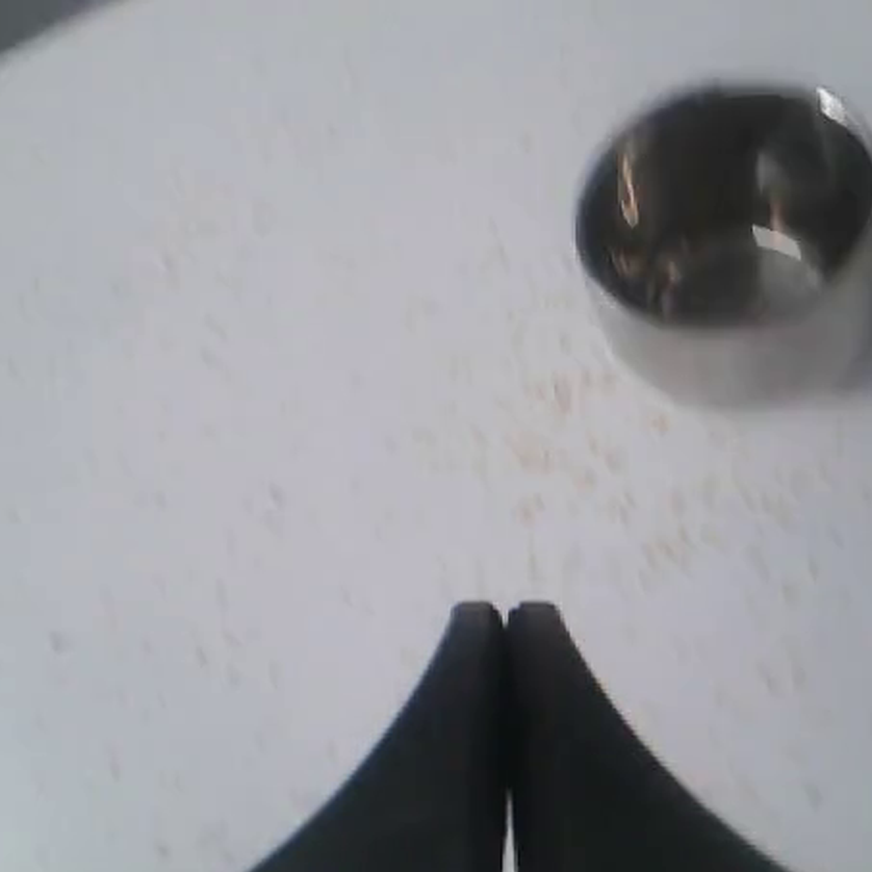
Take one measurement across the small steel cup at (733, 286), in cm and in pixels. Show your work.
True size ≈ 8.3 cm
Edge pixels: (733, 87), (733, 403)
Size in pixels = 403 − 87 = 316 px
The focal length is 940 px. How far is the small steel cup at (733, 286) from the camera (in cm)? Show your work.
Depth = focal length × true size / size in pixels = 940 × 8.3 / 316 = 24.7 cm
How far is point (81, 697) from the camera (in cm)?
31.3
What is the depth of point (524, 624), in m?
0.107
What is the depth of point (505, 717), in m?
0.089
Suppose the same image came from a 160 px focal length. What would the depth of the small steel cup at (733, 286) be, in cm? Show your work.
Depth = focal length × true size / size in pixels = 160 × 8.3 / 316 = 4.2 cm
